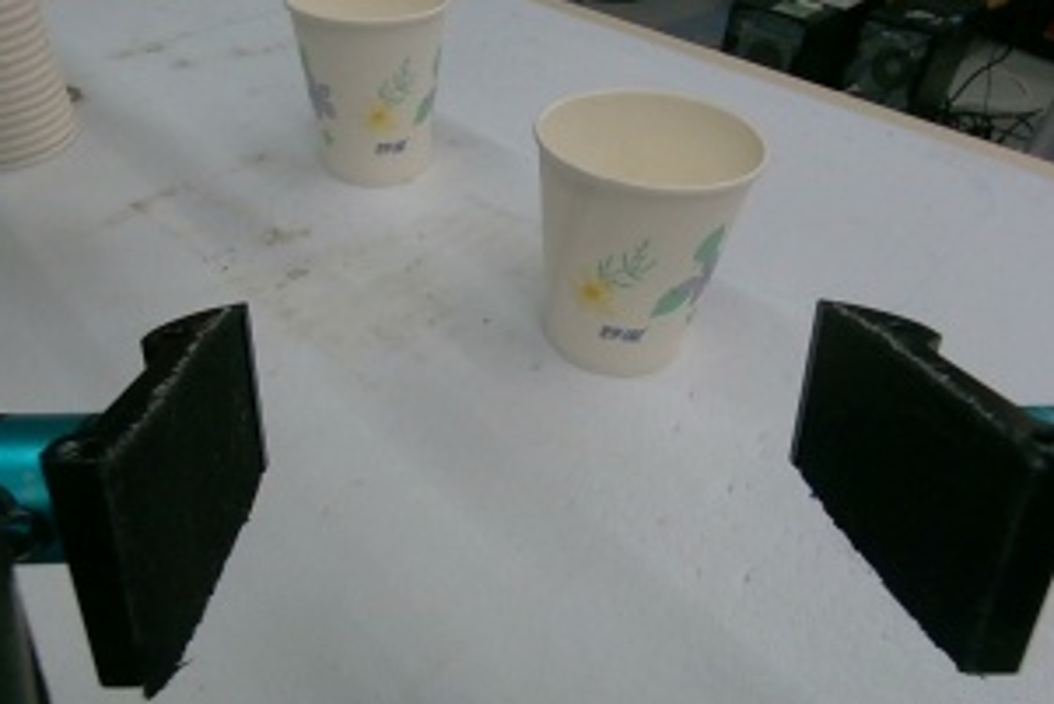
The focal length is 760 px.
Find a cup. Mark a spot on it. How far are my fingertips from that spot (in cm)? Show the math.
Where the fingertips would meet: pixel (529, 435), depth: about 11.2 cm
Cup: pixel (653, 155), depth: about 27.0 cm
Forward = object depth - fingertip depth = 27.0 - 11.2 = 15.8 cm
Right of the fingertips: about 5.6 cm
Down from the fingertips: about -9.0 cm
Distance = sqrt(forward^2 + right^2 + down^2) = sqrt(15.8^2 + 5.6^2 + (-9.0)^2) = 19.0 cm
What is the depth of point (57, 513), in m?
0.069
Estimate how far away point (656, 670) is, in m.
0.196
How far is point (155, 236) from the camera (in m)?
0.335
